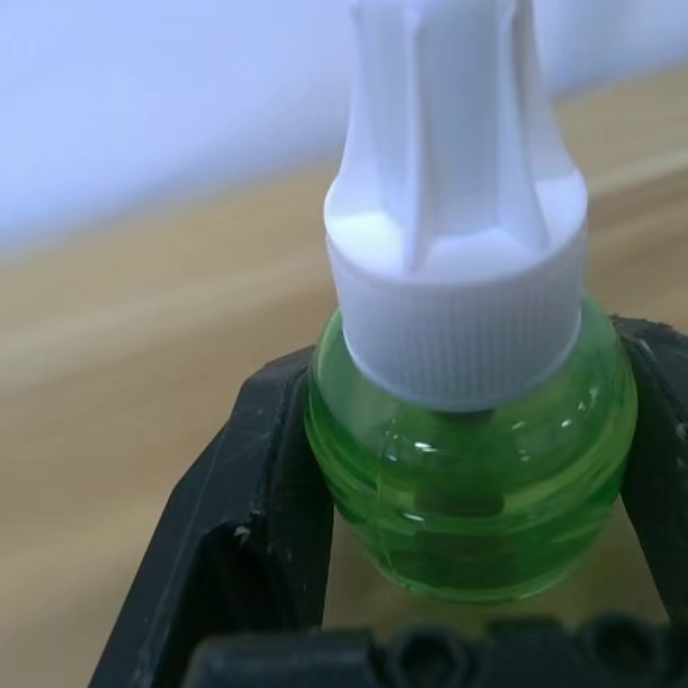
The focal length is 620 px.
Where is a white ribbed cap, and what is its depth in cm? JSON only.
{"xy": [455, 206], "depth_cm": 5.9}
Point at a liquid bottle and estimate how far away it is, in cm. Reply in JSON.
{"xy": [469, 422], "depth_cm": 6.7}
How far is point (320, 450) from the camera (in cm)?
7.4
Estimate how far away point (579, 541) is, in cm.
7.7
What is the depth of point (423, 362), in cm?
6.2
